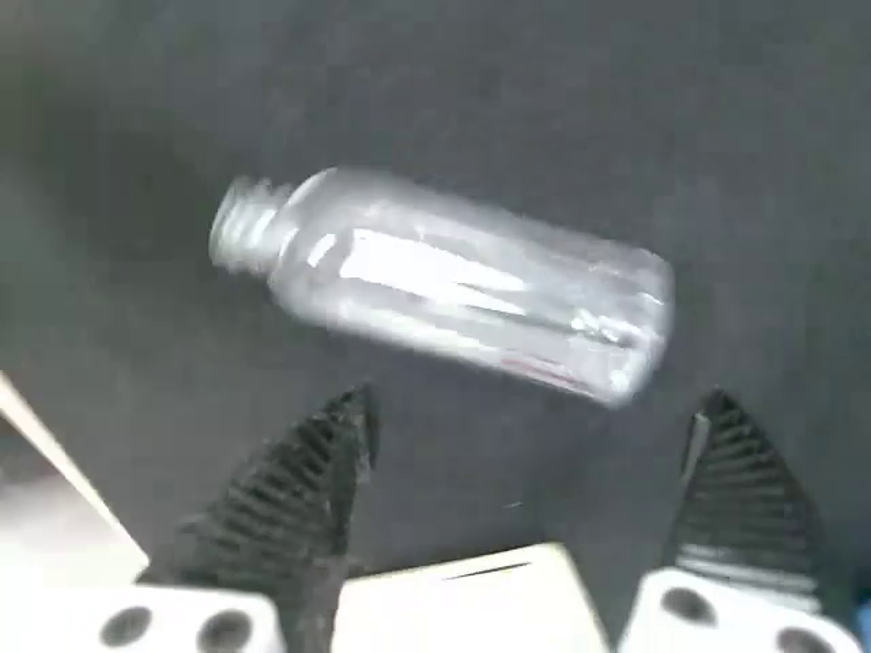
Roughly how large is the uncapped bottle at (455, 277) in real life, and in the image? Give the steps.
Physical span ≈ 13.9 cm
Edge pixels: (217, 211), (667, 337)
Span in the image = √((667 - 217)² + (337 - 211)²) = 467 px
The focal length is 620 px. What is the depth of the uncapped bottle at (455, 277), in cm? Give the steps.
Distance = focal length × physical span / span in the image = 620 × 13.9 / 467 = 18.5 cm
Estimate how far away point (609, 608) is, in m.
0.24
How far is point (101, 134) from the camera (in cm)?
17.1
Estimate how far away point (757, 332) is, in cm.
18.8
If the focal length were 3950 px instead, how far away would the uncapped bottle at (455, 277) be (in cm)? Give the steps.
Distance = focal length × physical span / span in the image = 3950 × 13.9 / 467 = 117.6 cm
